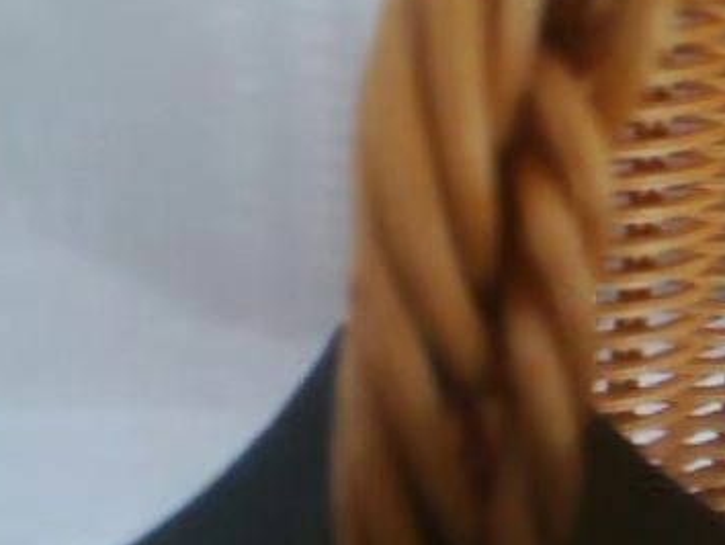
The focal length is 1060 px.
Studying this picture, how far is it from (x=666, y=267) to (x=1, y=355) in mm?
113

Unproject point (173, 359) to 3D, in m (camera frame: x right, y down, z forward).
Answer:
(-0.034, 0.015, 0.198)

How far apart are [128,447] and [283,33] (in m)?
0.080

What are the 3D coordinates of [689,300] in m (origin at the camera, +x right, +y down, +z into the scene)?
(0.053, 0.005, 0.169)

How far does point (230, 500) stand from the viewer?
83 mm

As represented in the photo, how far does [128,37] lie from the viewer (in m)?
0.177

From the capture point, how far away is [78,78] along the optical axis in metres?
0.178

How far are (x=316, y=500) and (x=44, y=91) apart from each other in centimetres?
11.6

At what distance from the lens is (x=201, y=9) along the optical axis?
0.179 m

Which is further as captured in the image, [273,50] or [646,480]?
[273,50]

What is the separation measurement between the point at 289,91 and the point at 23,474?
83mm

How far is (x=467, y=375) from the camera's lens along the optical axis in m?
0.086

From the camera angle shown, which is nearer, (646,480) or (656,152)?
(646,480)

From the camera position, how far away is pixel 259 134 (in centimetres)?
18.9

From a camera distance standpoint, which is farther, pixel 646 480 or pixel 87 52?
pixel 87 52

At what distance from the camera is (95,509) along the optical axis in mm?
204

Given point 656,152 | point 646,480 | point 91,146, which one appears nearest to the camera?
point 646,480

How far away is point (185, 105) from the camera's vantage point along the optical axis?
184 mm

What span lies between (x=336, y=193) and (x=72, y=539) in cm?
8.0

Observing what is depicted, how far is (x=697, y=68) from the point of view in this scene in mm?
150

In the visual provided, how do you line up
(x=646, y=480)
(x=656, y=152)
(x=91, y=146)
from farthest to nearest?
(x=91, y=146) > (x=656, y=152) > (x=646, y=480)

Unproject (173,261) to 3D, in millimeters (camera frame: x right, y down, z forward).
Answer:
(-33, -2, 192)
